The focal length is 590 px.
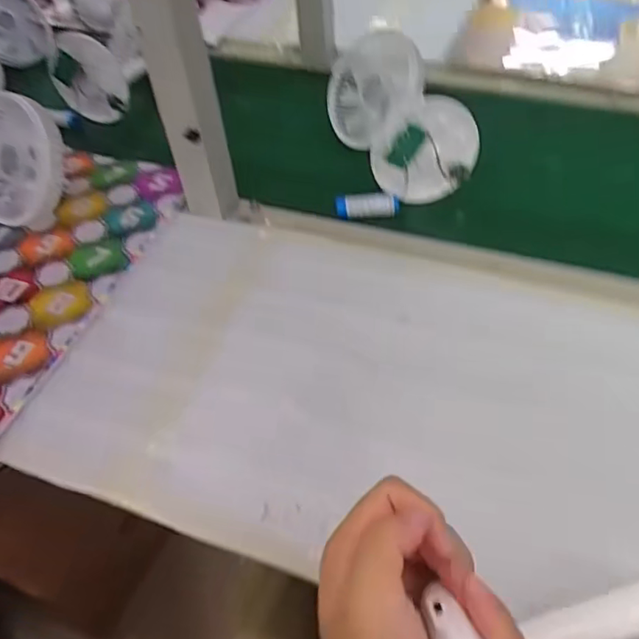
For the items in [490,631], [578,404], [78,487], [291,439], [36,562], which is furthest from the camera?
[36,562]

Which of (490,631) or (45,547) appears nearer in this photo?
(490,631)

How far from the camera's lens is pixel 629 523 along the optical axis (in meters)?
0.571

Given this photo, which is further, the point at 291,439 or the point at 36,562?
the point at 36,562

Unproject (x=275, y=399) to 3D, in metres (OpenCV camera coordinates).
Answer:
(-0.040, 0.074, 0.539)

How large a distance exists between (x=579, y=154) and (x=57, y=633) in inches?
42.72

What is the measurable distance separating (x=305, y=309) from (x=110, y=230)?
225 millimetres

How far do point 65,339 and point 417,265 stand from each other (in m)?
0.363

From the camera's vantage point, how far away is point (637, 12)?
852 mm

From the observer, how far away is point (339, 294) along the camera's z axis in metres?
0.602

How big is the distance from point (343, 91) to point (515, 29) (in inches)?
11.37

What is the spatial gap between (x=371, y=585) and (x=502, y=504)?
1.325 ft

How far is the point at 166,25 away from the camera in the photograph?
46.7 centimetres

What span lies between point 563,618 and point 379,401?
34.6cm

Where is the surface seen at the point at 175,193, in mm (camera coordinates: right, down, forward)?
(-161, -140, 654)

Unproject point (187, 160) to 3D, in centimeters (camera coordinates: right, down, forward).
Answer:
(-12.9, -15.6, 57.3)

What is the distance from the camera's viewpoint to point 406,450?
0.595 metres

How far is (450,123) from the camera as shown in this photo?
1.921 feet

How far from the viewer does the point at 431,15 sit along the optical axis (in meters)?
0.916

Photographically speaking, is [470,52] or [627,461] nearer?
[627,461]

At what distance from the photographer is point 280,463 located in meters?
0.526

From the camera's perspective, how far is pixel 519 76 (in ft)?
2.489

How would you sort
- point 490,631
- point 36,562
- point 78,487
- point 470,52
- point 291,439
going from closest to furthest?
point 490,631, point 78,487, point 291,439, point 470,52, point 36,562
